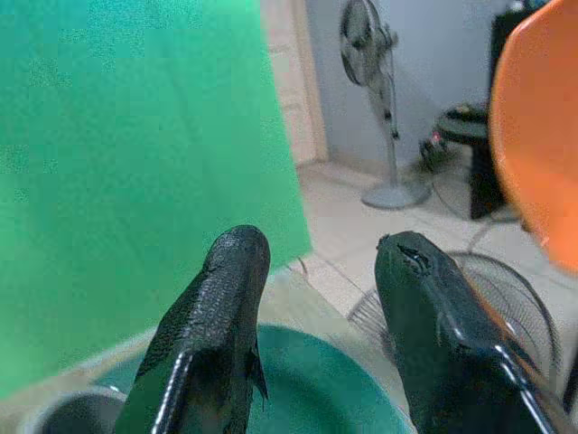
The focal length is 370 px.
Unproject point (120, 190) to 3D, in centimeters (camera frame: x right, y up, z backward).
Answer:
(-14.4, 2.4, -30.5)

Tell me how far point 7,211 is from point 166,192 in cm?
11.6

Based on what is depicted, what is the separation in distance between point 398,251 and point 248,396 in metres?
0.04

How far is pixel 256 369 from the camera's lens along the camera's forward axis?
7.9 cm

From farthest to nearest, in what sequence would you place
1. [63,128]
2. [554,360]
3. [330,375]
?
1. [554,360]
2. [63,128]
3. [330,375]

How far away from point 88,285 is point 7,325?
0.214 feet

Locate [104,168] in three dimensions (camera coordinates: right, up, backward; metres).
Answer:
(-0.152, 0.041, -0.295)

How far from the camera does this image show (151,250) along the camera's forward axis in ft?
1.09

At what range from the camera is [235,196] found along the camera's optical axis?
0.35 metres

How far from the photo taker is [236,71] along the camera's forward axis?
31.8 centimetres

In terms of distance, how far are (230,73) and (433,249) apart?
0.936 ft

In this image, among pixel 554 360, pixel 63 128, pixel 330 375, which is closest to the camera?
pixel 330 375

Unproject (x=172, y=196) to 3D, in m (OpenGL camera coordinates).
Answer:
(-0.107, 0.020, -0.326)

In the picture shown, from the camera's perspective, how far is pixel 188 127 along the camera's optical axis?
0.32 m

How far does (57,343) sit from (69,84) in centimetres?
22.0

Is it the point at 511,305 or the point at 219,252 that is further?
the point at 511,305

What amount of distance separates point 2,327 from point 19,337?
1.6 centimetres

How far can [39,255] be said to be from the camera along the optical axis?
0.959 feet

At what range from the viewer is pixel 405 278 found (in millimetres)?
77

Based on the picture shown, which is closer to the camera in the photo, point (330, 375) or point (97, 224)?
point (330, 375)

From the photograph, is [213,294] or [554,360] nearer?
[213,294]

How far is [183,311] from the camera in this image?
64 mm

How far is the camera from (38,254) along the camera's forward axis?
29.2 centimetres
